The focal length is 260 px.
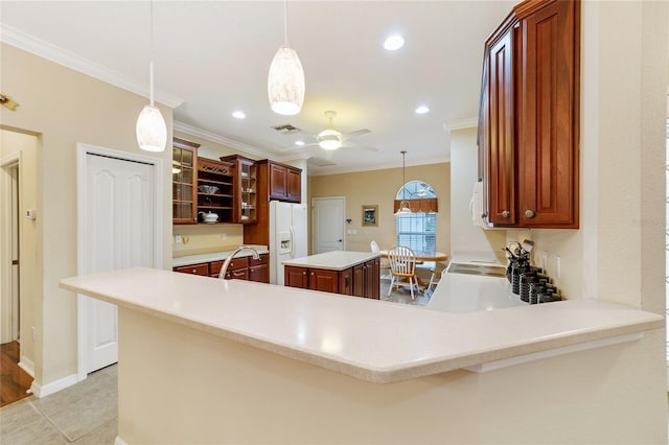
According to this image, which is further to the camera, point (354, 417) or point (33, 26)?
point (33, 26)

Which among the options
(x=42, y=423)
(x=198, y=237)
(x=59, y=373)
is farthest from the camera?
(x=198, y=237)

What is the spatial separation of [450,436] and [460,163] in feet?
12.3

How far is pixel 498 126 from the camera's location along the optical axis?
4.31 feet

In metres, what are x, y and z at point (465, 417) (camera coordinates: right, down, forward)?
(0.37, 0.54, 0.73)

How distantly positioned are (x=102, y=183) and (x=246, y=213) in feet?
7.51

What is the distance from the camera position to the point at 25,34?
195 centimetres

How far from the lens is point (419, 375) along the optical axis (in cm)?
53

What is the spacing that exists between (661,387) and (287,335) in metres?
1.22

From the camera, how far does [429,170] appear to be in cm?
595

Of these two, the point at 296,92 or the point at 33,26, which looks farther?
the point at 33,26

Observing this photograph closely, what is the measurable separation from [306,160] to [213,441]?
5341mm

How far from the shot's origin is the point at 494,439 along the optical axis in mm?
729

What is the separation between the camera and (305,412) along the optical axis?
0.90m

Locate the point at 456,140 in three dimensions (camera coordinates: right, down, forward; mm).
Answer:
(1799, -1212, 3848)

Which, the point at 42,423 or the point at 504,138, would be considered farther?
the point at 42,423

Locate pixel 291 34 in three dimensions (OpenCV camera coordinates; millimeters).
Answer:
(-328, -1417, 1967)

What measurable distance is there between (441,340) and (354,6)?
2.01 metres

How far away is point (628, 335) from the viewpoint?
2.62 ft

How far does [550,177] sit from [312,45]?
192 centimetres

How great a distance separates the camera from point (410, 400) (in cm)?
77

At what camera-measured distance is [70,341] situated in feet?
7.45

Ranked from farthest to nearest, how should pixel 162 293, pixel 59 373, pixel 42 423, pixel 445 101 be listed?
pixel 445 101 → pixel 59 373 → pixel 42 423 → pixel 162 293
